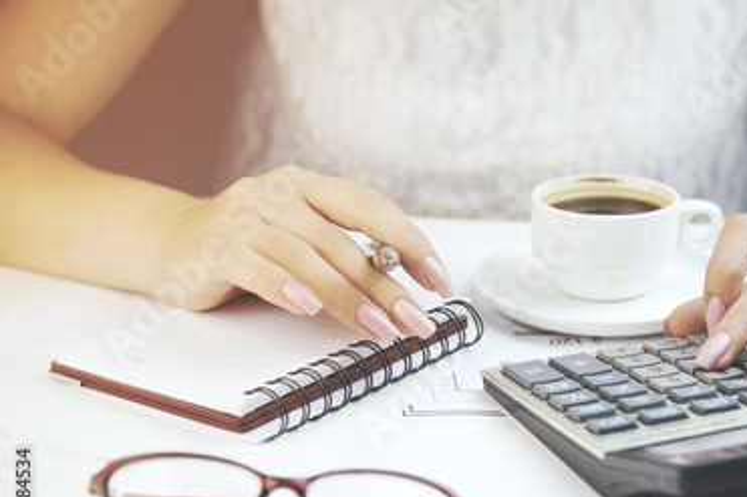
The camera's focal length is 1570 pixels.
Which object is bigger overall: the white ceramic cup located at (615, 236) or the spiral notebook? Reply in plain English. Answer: The spiral notebook is bigger.
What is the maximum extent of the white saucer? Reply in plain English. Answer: 11.0 cm, roughly.
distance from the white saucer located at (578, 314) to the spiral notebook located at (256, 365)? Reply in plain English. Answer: roughly 16.1 cm
